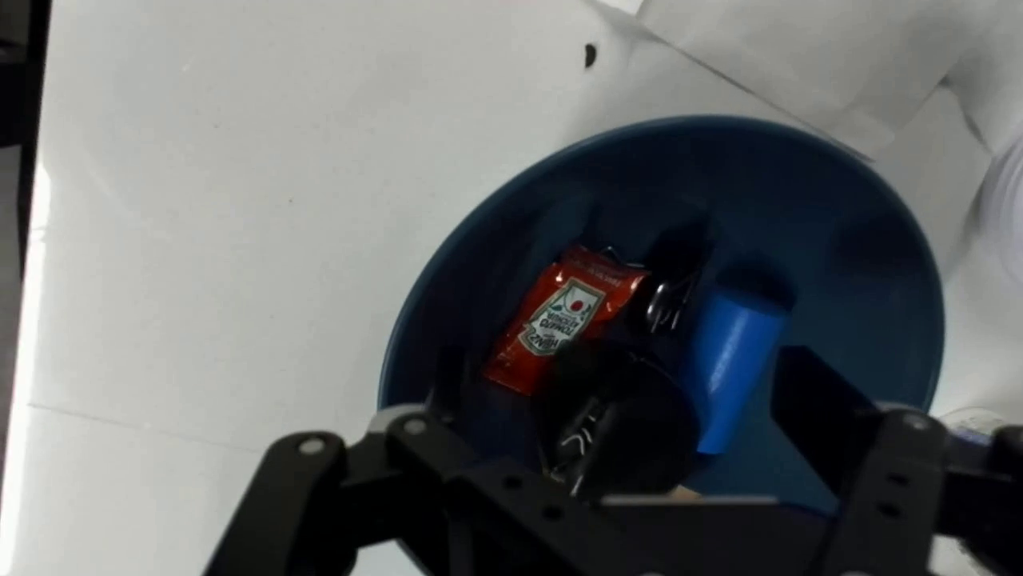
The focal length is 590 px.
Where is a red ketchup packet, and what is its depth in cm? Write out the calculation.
Pixel: (559, 319)
Opposite edges: (493, 381), (613, 261)
Size in the image = √((613 − 493)² + (381 − 261)²) = 170 px
Physical size ≈ 6.4 cm
Depth = focal length × physical size / size in the image = 590 × 6.4 / 170 = 22.2 cm
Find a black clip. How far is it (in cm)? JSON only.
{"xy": [667, 302], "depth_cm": 21.1}
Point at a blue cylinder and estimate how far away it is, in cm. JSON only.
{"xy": [731, 360], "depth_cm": 20.9}
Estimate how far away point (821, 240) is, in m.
0.196
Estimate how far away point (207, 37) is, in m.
0.178
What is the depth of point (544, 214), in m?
0.206
